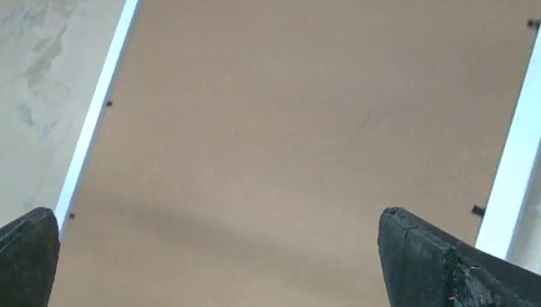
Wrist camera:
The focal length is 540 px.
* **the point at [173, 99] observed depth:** 0.417 m
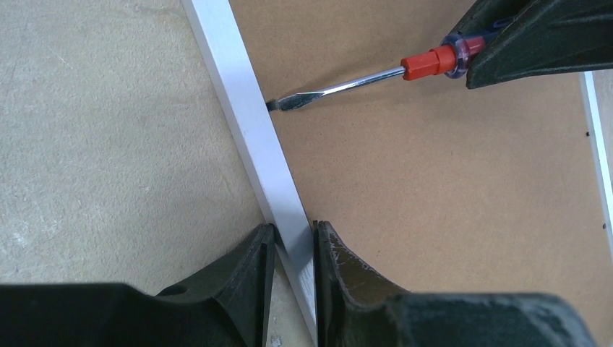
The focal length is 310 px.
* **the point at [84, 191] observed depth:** 0.118 m
